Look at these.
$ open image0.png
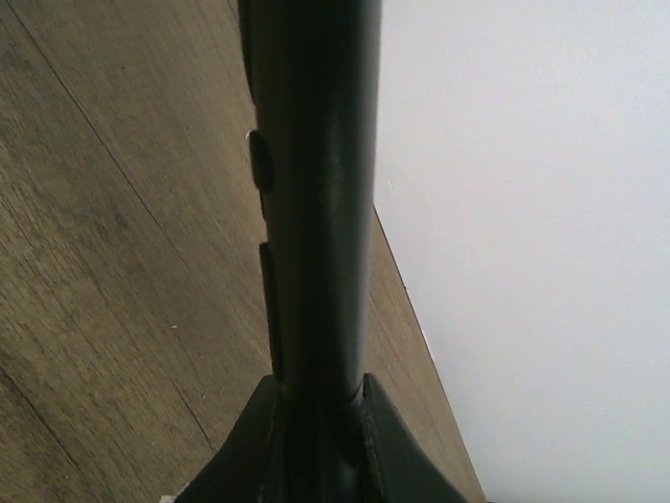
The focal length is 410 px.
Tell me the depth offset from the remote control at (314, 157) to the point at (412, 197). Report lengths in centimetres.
36.8cm

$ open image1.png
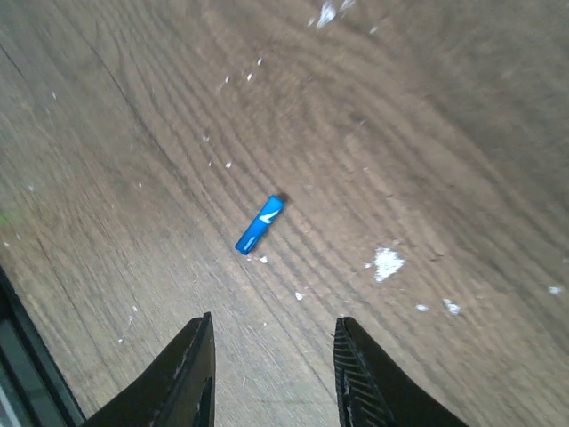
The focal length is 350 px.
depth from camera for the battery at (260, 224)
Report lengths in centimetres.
22.2cm

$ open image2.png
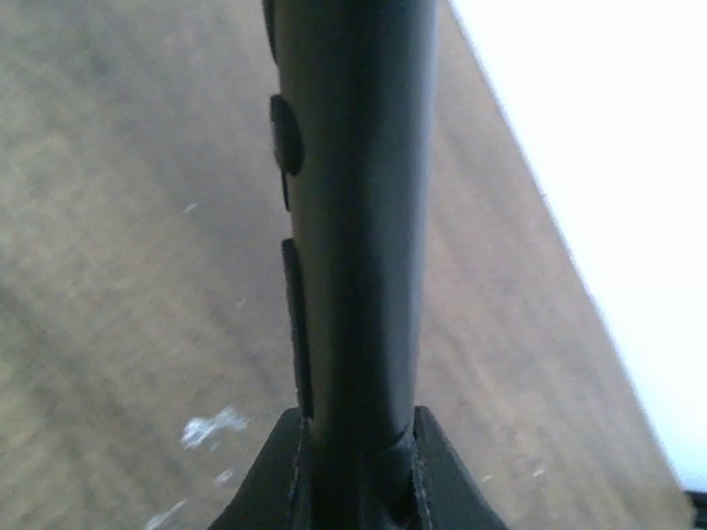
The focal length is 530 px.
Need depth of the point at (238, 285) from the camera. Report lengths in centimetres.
18.3cm

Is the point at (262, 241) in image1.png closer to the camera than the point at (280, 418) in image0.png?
nope

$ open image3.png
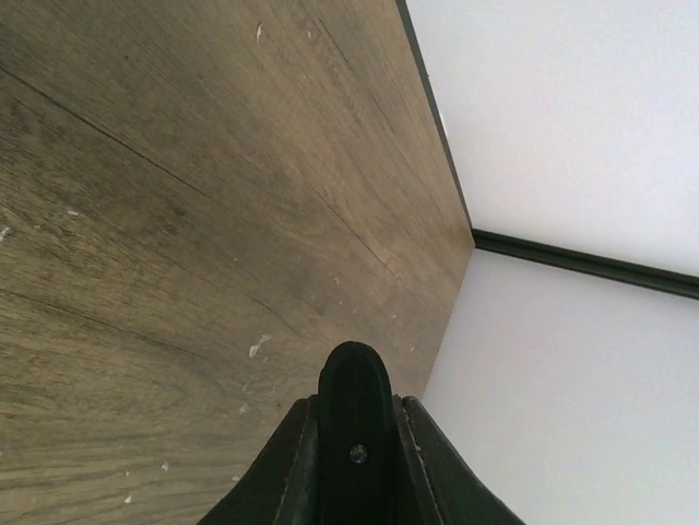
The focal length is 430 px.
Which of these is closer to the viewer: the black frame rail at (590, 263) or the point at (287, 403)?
the point at (287, 403)

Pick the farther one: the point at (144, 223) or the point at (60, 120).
the point at (144, 223)

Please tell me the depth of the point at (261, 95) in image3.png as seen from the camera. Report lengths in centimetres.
23.8cm

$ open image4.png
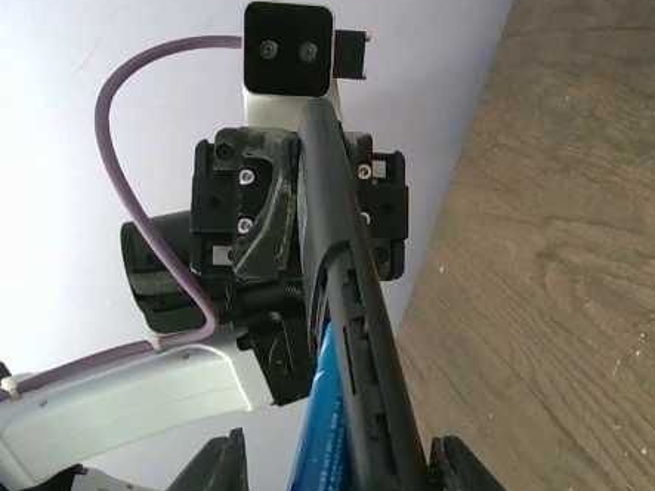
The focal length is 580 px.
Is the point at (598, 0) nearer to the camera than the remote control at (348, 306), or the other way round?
the remote control at (348, 306)

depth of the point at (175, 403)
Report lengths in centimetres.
36.6cm

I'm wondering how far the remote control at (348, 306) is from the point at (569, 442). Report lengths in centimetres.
37.3cm

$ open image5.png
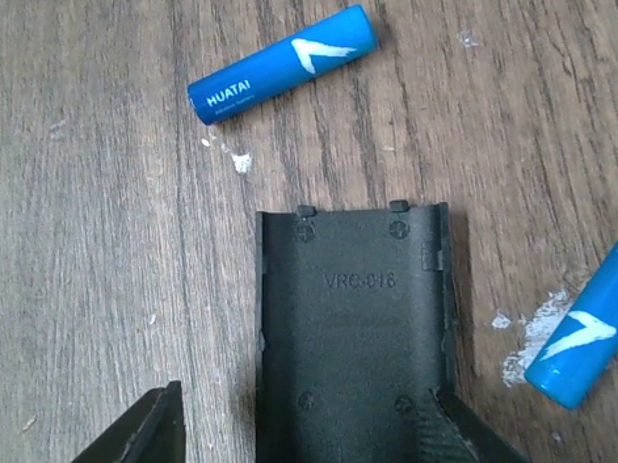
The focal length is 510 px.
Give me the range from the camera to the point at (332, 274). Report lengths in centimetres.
10.9cm

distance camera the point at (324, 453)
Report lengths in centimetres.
10.4cm

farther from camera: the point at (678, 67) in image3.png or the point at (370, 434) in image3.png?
the point at (678, 67) in image3.png

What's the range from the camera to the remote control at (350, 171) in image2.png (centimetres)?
4.7cm

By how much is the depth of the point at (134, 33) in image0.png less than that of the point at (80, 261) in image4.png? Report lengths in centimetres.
50.1cm

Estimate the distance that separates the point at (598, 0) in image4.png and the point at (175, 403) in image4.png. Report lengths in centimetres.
45.8cm

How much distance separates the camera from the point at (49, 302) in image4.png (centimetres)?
69.8cm

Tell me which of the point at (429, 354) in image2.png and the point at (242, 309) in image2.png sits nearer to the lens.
the point at (242, 309) in image2.png

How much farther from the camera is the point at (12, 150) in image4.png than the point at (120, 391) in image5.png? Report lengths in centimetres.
51.1cm

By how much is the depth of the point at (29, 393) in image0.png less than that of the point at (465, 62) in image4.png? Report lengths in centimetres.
56.2cm

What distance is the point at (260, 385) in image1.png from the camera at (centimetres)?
23.0cm

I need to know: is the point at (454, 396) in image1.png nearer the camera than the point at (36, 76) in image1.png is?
yep

